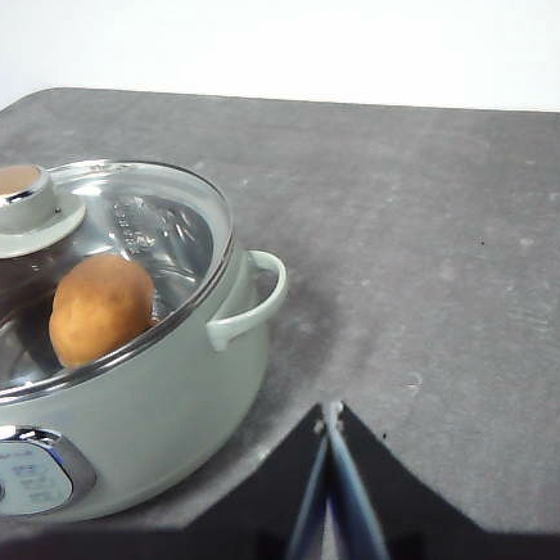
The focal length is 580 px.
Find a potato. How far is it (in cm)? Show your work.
Pixel: (102, 308)
Edge pixels: (49, 330), (151, 279)
Apparent span = sqrt((151 - 49)^2 + (330 - 279)^2) = 114 px
True span ≈ 7.7 cm
Depth = focal length * true span / apparent span = 580 * 7.7 / 114 = 39.2 cm
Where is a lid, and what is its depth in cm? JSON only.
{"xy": [170, 236], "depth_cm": 43.8}
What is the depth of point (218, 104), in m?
0.864
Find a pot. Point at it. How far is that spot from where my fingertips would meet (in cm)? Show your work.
Where the fingertips would meet: pixel (329, 418), depth ≈ 13.4 cm
Pot: pixel (18, 436), depth ≈ 29.9 cm
Forward = object depth - fingertip depth = 29.9 - 13.4 = 16.5 cm
Right of the fingertips ≈ -16.0 cm
Down from the fingertips ≈ 4.1 cm
Straight-line distance = sqrt(forward^2 + right^2 + down^2) = sqrt(16.5^2 + (-16.0)^2 + 4.1^2) = 23.3 cm
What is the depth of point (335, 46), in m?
0.782
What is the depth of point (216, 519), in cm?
8.1
